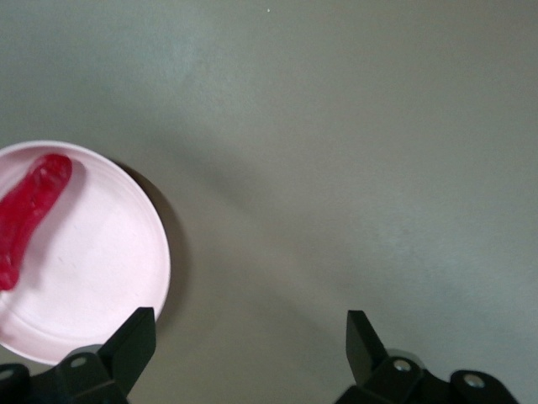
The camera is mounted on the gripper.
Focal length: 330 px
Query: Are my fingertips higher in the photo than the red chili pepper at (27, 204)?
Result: No.
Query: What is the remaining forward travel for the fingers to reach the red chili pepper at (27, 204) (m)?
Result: 0.104 meters.
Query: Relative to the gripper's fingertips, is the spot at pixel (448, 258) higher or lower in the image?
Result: The spot at pixel (448, 258) is higher in the image.
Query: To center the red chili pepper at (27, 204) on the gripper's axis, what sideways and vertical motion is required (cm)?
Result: You'd move 19.0 centimeters to the left and 5.5 centimeters up.
